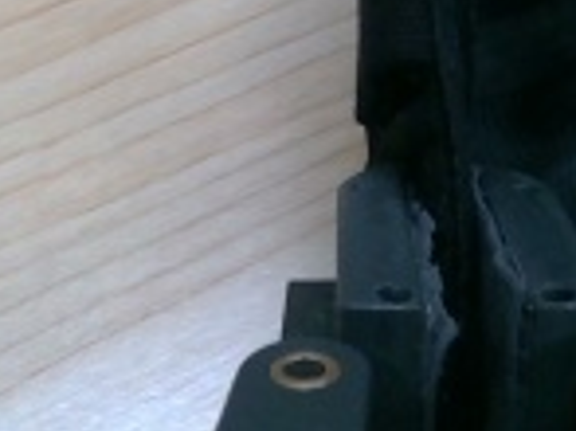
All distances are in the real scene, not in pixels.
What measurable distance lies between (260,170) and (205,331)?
3.0 cm

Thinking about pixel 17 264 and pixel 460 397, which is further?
pixel 17 264

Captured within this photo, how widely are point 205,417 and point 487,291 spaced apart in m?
0.059

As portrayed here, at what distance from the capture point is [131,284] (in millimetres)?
138

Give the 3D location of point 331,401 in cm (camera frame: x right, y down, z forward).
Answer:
(0.4, 1.5, 7.0)

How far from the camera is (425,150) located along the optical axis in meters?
0.097

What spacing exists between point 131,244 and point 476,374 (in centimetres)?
6.9

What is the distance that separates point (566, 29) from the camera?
5.68 inches

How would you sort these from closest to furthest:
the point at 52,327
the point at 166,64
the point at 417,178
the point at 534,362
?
the point at 534,362, the point at 417,178, the point at 52,327, the point at 166,64

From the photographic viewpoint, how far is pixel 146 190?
0.477 feet

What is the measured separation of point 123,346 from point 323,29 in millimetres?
69

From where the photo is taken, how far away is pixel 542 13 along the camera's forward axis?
14.9 cm

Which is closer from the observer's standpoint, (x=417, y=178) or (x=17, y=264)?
(x=417, y=178)

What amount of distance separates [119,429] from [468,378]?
0.193ft

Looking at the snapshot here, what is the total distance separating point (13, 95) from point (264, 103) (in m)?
0.044

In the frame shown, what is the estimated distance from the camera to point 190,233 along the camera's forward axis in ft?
0.467

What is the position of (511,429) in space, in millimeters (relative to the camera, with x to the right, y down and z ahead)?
(21, 20, 79)

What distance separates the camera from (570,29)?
0.143m

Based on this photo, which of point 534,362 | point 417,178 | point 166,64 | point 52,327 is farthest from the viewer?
point 166,64

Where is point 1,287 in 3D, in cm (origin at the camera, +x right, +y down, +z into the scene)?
(-4.5, 1.1, 13.7)

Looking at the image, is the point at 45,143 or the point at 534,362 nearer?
the point at 534,362

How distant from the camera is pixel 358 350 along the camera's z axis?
0.080 meters

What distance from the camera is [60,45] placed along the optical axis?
157 mm
